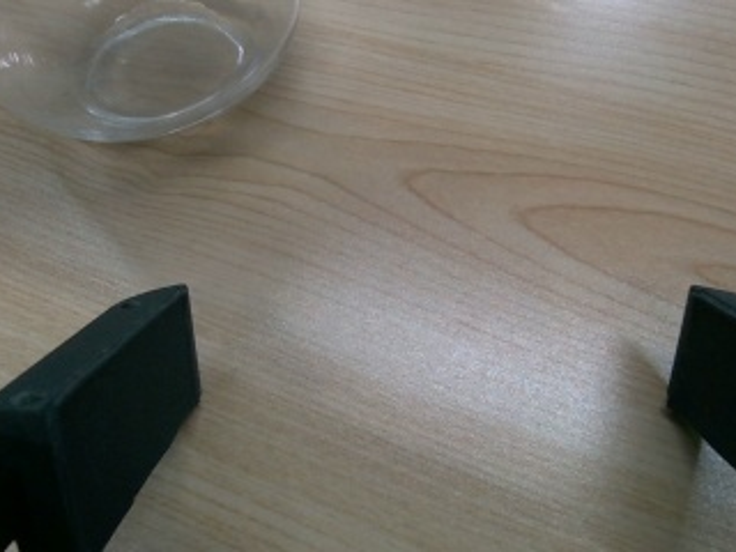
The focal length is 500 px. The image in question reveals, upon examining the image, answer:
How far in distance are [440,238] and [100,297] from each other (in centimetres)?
7.7

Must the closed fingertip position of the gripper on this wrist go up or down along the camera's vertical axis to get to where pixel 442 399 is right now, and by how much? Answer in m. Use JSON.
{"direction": "down", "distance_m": 0.018}

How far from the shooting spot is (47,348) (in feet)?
0.352

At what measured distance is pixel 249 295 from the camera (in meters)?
0.110

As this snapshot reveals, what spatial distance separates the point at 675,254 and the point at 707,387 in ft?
0.144

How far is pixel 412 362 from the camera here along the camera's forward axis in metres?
0.102

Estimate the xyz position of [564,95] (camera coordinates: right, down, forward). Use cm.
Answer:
(5.3, -4.9, 13.2)

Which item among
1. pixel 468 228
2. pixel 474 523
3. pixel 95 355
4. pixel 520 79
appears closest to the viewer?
pixel 95 355

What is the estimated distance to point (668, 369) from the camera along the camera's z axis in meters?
0.099

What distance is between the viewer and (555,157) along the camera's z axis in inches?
4.84

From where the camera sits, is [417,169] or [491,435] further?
[417,169]

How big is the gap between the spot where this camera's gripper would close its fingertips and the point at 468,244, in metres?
0.017

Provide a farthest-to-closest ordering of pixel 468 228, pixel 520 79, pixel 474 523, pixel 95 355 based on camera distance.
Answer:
1. pixel 520 79
2. pixel 468 228
3. pixel 474 523
4. pixel 95 355

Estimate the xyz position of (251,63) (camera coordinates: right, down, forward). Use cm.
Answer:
(-3.2, -5.9, 14.1)

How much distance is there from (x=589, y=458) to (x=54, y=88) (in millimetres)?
158

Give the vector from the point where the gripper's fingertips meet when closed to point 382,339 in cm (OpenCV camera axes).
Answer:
(-1.0, 0.7, -0.8)

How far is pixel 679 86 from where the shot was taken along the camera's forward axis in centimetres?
13.2

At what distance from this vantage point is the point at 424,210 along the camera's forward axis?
118mm

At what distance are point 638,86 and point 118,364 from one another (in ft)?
0.459

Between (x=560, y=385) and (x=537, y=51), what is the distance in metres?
0.096

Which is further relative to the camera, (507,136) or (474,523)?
(507,136)

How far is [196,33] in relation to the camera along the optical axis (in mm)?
148

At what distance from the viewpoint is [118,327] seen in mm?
70

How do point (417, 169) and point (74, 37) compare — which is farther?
point (74, 37)

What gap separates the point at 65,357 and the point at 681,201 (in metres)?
0.127

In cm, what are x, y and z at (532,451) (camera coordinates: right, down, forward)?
(3.1, 3.3, 9.3)

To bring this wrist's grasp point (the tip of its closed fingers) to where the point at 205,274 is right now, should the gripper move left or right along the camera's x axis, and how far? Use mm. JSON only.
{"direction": "left", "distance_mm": 49}
